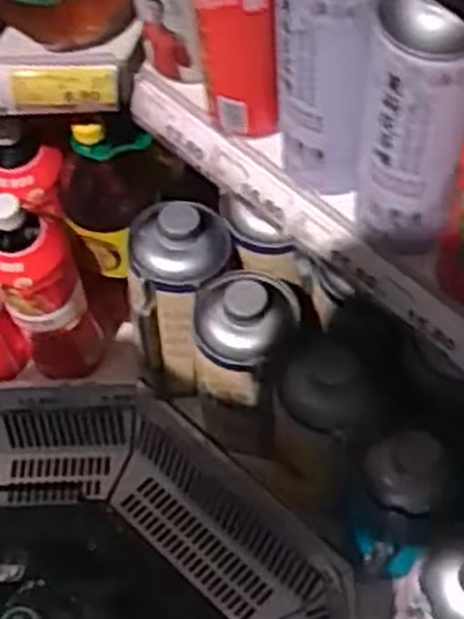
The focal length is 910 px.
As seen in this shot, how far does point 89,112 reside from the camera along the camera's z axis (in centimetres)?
85.8

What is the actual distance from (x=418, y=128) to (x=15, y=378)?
68.3 cm

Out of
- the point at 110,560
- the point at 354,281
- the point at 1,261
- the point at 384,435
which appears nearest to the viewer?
the point at 354,281

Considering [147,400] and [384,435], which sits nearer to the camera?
[384,435]

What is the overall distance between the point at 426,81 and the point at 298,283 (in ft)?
1.495

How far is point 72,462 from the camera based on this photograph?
1.168m

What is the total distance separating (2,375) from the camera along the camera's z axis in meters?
1.128

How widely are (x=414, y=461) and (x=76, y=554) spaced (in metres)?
0.585

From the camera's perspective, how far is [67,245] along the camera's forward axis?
975 mm

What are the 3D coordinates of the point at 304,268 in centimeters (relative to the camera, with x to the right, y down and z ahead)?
(7.6, -4.3, 97.0)

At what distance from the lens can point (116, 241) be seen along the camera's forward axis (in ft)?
3.213

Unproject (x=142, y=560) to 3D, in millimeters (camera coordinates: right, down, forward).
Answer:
(-122, 342, 1223)

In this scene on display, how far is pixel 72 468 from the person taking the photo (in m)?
1.166

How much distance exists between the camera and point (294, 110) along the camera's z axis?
2.220ft

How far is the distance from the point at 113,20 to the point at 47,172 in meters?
0.203

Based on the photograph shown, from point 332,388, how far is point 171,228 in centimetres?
23.4

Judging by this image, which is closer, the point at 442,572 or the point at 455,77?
the point at 455,77

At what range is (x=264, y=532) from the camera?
3.556 ft

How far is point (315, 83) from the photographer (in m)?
0.635

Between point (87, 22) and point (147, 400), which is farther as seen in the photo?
point (147, 400)

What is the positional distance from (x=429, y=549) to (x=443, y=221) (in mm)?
300

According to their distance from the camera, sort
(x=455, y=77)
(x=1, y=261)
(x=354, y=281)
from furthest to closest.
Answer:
(x=1, y=261) > (x=354, y=281) > (x=455, y=77)

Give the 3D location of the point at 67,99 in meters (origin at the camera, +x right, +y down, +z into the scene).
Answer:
(-0.147, -0.186, 0.827)
